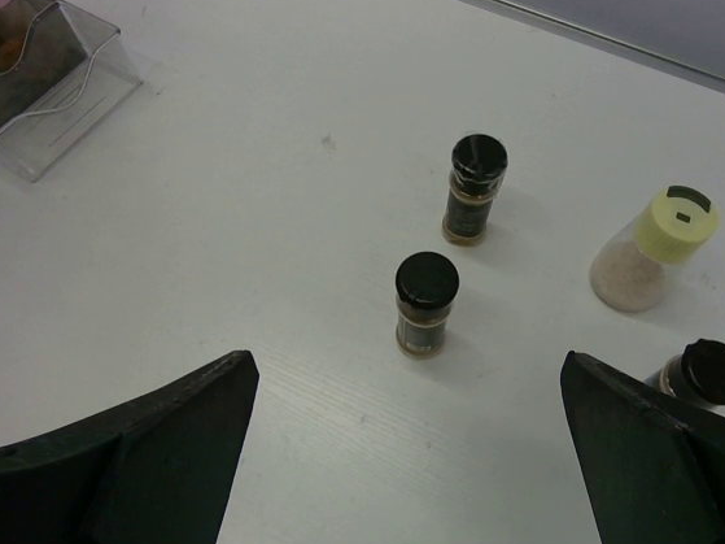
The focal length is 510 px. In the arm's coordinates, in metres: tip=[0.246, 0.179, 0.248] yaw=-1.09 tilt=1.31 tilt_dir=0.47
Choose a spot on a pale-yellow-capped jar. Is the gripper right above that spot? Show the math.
Pale-yellow-capped jar: pixel (656, 248)
Spot straight below the gripper: (403, 468)
Error right in the image ~ 0.177 m
Error up in the image ~ 0.137 m
Image right, in the arm's axes = (cos(yaw), sin(yaw)) = (cos(-1.09), sin(-1.09)) = (0.462, -0.887)
Image up, in the arm's axes = (-sin(yaw), cos(yaw)) = (0.887, 0.462)
Move = error right * image right + error up * image up = 0.177 * (0.462, -0.887) + 0.137 * (0.887, 0.462) = (0.203, -0.094) m
Goal = tip + move = (0.246, 0.179) + (0.203, -0.094) = (0.449, 0.085) m
Distance to move = sqrt(0.203**2 + (-0.094)**2) = 0.224 m
Lined up (within 0.02 m)? 0.224 >= 0.02, so no
